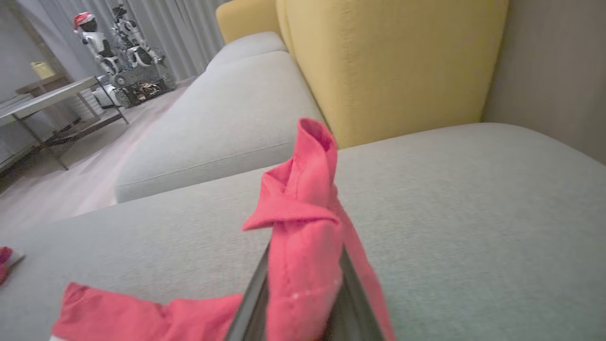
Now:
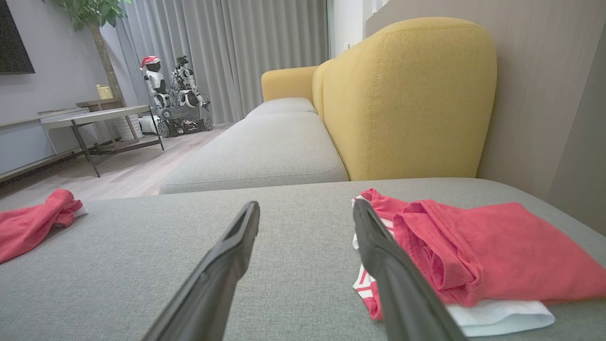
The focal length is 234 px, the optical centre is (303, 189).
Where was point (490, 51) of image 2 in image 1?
out of view
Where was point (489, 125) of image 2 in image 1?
[500, 46]
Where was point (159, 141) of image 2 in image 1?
[120, 115]
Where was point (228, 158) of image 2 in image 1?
[184, 139]
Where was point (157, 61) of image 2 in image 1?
[91, 18]
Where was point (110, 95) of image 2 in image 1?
[50, 73]
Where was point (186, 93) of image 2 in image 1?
[135, 50]
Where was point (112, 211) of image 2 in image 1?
[50, 249]
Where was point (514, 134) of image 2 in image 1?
[533, 56]
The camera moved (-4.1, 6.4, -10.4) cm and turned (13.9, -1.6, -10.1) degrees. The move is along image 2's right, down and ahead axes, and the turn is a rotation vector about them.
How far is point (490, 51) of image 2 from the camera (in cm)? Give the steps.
Match in image 1: out of view, so can't triangulate
Depth by eye: about 47.4 cm
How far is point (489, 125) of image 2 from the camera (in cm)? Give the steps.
Match in image 1: (500, 46)
Lens distortion: too large to triangulate
Depth by eye: about 56.0 cm
